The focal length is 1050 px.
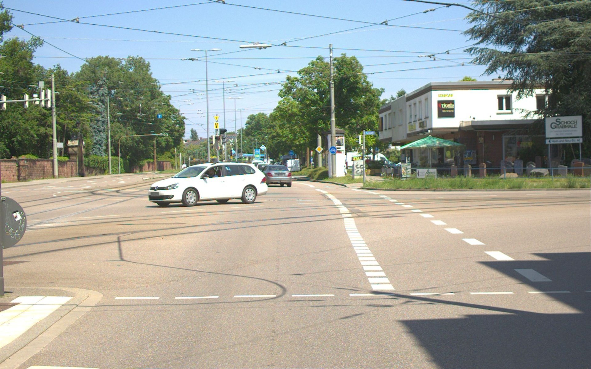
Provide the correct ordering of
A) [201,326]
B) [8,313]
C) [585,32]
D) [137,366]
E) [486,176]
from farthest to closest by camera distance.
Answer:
1. [486,176]
2. [585,32]
3. [8,313]
4. [201,326]
5. [137,366]

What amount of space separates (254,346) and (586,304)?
413 centimetres

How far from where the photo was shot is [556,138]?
63.7m

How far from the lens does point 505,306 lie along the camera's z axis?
11.2 meters

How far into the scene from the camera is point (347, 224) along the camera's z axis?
24.5 metres

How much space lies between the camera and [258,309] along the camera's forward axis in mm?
10959

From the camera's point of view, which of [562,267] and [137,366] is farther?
[562,267]

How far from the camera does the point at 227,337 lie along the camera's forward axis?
30.7 ft

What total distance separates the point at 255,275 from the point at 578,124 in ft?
170

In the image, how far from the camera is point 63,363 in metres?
8.14

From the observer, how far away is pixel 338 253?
17391mm

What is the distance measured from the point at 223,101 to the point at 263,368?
191ft

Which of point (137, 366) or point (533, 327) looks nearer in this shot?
point (137, 366)

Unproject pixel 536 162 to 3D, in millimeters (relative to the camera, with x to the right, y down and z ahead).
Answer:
(15778, -1179, 68599)

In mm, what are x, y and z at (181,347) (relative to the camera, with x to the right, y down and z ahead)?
(-941, 1392, 8846)

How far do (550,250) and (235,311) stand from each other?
8.26m

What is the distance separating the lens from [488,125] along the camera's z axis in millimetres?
72454

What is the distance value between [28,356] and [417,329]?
136 inches

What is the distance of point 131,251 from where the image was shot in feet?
58.8

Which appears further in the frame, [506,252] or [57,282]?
[506,252]

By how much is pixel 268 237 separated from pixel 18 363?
12.9 meters

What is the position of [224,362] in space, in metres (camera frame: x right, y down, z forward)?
(-0.53, 1.39, 8.11)

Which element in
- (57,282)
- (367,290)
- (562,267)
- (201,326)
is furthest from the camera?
(562,267)
